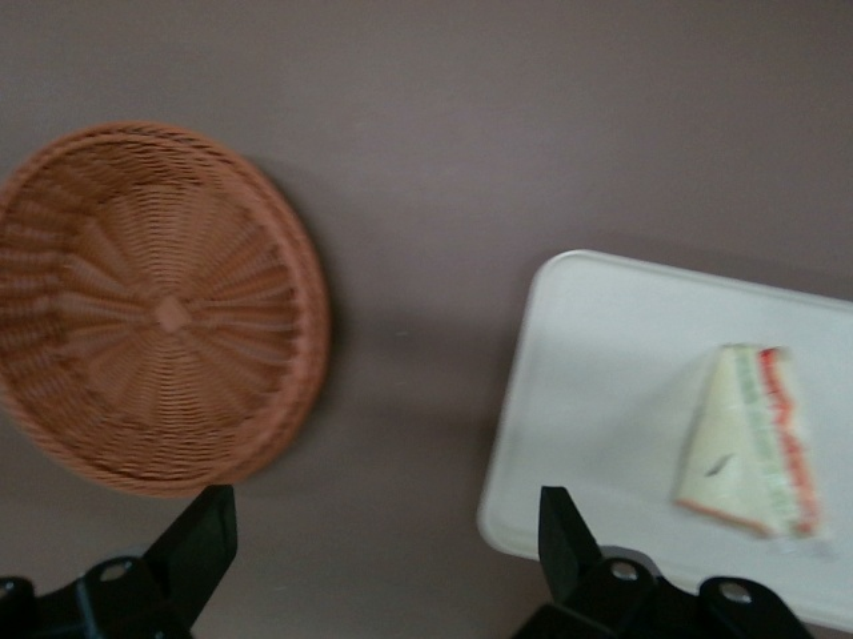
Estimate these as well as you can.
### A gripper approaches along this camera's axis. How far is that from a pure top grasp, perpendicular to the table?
roughly 10°

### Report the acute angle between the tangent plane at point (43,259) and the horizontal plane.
roughly 49°

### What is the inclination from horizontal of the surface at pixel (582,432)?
roughly 0°

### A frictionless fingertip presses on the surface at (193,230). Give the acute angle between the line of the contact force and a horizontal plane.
roughly 89°

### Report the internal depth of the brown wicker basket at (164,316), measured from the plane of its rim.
roughly 0.045 m

